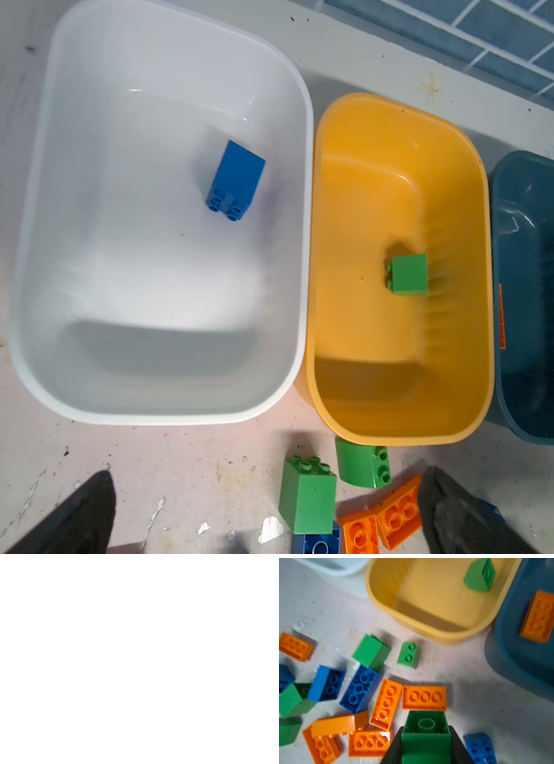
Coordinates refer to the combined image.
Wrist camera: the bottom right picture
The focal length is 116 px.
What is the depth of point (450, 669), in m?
0.181
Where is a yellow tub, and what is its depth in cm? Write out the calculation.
Pixel: (435, 632)
Edge pixels: (372, 601), (503, 601)
Size in pixels = 503 − 372 = 131 px
Physical size ≈ 14.3 cm
Depth = focal length × physical size / size in pixels = 116 × 14.3 / 131 = 12.7 cm
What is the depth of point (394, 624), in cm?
20.4
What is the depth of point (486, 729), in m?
0.163
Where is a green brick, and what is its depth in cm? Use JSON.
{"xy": [425, 741], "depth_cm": 7.5}
